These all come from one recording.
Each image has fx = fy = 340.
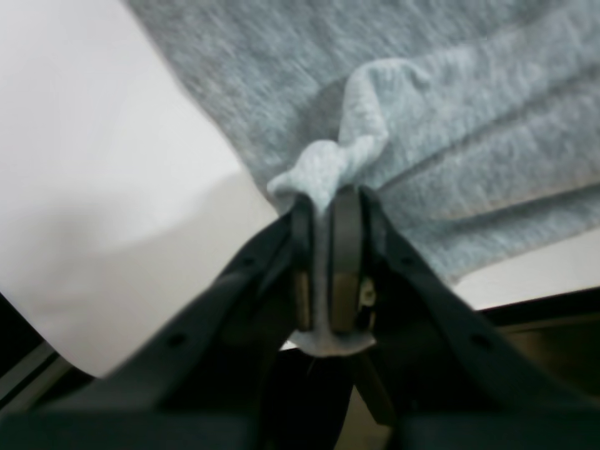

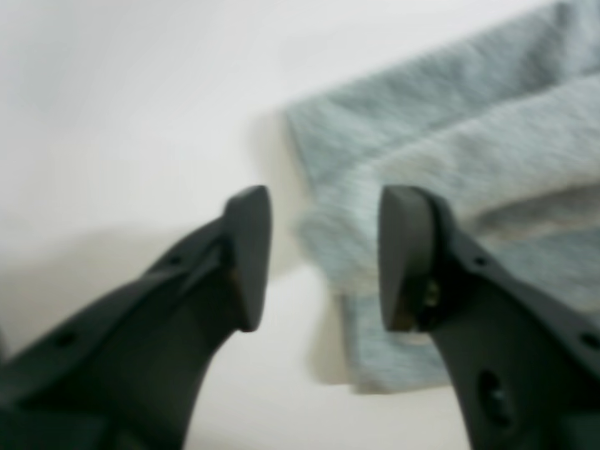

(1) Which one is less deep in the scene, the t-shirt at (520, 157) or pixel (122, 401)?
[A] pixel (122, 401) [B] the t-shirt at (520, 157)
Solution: [A]
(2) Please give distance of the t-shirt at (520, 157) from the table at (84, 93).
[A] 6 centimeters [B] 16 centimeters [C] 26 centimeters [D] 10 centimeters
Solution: [C]
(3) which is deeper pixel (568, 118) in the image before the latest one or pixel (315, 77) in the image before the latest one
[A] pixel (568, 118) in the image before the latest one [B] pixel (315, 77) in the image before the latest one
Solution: [B]
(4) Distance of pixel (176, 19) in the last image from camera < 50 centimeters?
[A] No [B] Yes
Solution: [B]
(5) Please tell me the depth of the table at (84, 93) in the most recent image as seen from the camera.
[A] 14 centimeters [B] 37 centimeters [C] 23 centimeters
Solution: [C]
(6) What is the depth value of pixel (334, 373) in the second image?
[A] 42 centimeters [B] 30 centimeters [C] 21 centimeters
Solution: [C]
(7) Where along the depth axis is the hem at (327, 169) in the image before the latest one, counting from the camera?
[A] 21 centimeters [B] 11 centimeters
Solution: [B]
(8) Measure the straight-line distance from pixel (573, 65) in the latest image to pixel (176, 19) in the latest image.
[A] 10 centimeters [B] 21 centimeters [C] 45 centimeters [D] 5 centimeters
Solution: [B]
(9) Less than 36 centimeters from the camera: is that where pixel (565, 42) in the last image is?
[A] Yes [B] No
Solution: [A]
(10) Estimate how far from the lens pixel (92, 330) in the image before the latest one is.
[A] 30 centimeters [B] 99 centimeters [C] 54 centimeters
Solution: [A]
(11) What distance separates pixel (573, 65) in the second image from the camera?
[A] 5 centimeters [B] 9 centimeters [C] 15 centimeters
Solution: [C]
